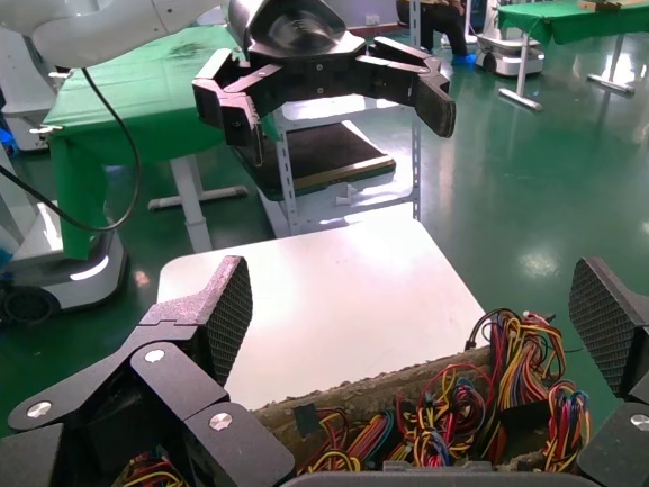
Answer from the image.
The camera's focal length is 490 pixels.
(1) Compute the norm of the vector from the white desk at (336, 301) to point (29, 96). Answer in m. Roughly is fine. Digits only.
Solution: 3.5
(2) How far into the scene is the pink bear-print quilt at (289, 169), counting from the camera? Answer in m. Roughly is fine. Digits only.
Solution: Pink bear-print quilt not found
(3) Which is the more faraway one, point (510, 169) or point (21, 312)?
Solution: point (510, 169)
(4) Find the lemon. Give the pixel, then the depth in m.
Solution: No lemon in this image
